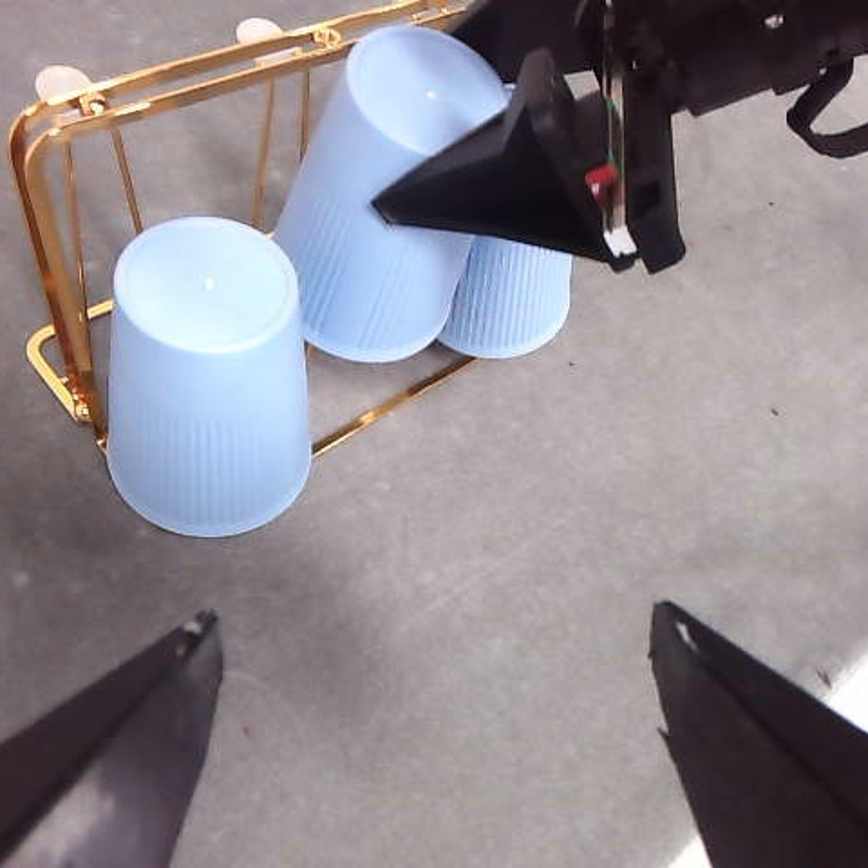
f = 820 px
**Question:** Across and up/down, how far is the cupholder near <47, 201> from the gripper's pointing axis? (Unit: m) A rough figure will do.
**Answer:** 0.13 metres to the left, 0.05 metres up

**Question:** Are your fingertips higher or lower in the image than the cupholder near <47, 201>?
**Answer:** lower

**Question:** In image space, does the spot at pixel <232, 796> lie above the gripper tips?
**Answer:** no

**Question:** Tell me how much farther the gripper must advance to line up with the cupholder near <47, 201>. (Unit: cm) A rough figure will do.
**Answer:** 17 centimetres

